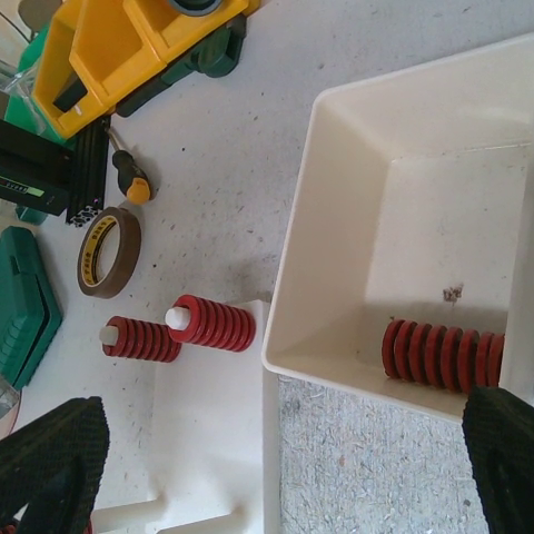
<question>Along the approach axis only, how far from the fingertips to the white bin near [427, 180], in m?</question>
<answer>0.17</answer>
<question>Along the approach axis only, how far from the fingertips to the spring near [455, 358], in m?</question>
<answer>0.08</answer>
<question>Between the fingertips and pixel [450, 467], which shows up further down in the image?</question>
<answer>pixel [450, 467]</answer>
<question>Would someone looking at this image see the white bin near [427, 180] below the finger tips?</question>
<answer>no</answer>
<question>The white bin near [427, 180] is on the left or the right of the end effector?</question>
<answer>right</answer>
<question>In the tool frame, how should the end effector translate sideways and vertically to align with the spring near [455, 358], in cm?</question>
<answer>right: 8, down: 5</answer>
